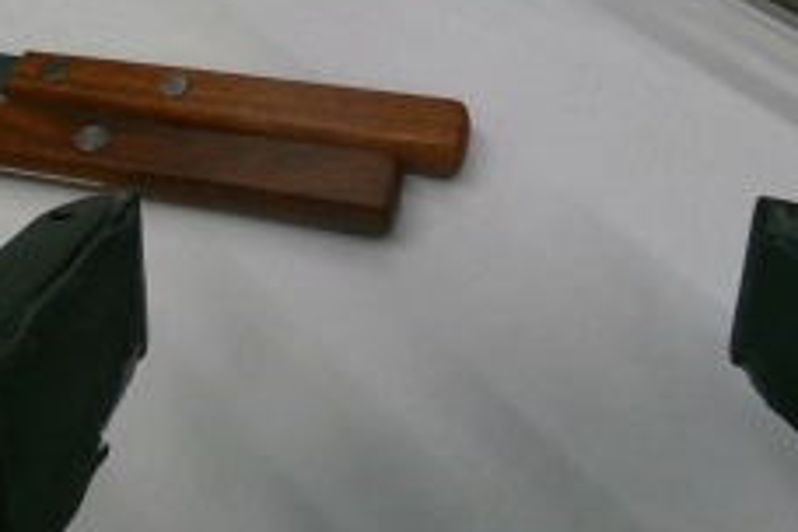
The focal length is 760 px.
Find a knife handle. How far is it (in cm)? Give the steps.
Pixel: (309, 183)
Edges: (151, 194), (161, 124)
Span in the image = sqrt((161 - 151)**2 + (194 - 124)**2) = 71 px
True span ~ 1.4 cm
Distance = focal length * true span / span in the image = 760 * 1.4 / 71 = 15.0 cm
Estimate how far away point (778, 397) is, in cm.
8.6
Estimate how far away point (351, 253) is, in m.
0.146
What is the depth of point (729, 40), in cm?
18.6
